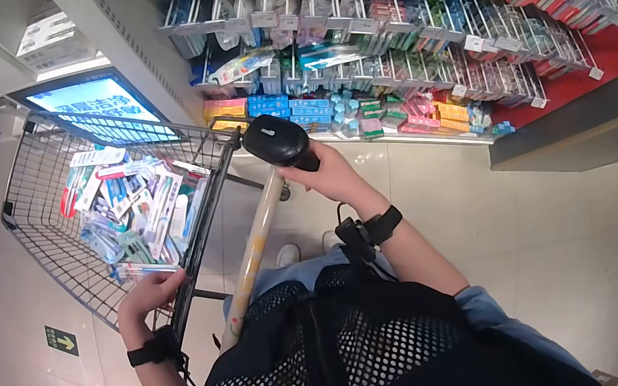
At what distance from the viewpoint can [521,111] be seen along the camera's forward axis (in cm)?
118.1

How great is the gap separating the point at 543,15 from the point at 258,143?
101.6 centimetres

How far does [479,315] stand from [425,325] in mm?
133

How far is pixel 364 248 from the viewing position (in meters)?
0.437

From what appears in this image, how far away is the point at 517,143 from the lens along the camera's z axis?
1336 mm

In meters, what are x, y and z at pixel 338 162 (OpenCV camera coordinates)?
(0.040, -0.041, 0.414)

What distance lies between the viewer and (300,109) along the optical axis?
123.0cm

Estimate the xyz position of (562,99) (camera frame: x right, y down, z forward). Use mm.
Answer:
(1035, -375, 901)

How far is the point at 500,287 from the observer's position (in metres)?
1.577

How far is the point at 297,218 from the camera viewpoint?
4.546ft

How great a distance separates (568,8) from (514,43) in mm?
287

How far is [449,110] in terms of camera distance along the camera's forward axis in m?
1.260

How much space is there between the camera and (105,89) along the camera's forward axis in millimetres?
751

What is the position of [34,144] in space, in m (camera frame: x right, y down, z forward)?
(-0.867, -0.144, 0.673)

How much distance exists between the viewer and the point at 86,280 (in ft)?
1.984

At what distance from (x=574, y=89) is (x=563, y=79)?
8.2cm
